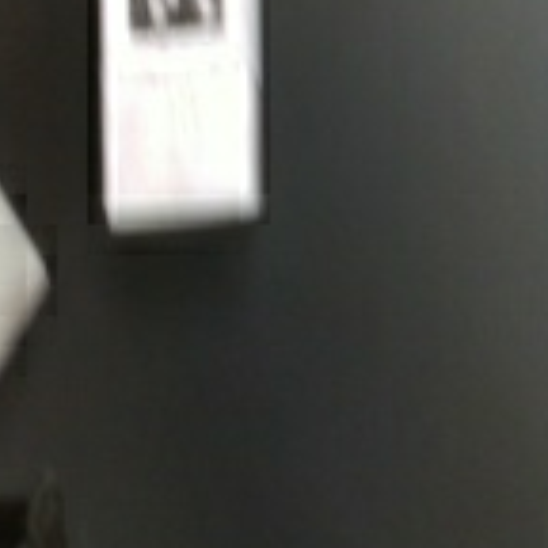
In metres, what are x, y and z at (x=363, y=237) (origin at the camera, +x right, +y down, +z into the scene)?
(0.023, -0.005, 0.153)

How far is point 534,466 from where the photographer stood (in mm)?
153

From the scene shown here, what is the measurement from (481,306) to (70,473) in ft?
0.354

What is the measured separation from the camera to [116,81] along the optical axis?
0.403 feet

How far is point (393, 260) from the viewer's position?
15.3cm

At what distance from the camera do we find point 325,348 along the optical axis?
0.506 feet

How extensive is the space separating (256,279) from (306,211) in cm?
1.6

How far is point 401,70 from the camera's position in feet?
0.494

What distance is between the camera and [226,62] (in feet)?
0.400

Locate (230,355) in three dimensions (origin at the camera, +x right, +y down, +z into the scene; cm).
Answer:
(-1.1, 1.2, 15.5)

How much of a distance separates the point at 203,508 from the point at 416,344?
0.059 metres

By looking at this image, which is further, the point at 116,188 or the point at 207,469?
the point at 207,469

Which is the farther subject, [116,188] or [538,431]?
[538,431]

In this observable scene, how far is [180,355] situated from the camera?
0.155 metres

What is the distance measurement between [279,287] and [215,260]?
0.017 m

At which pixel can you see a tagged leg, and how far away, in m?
(180,9), 0.122 m

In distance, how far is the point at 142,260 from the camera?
0.507 ft
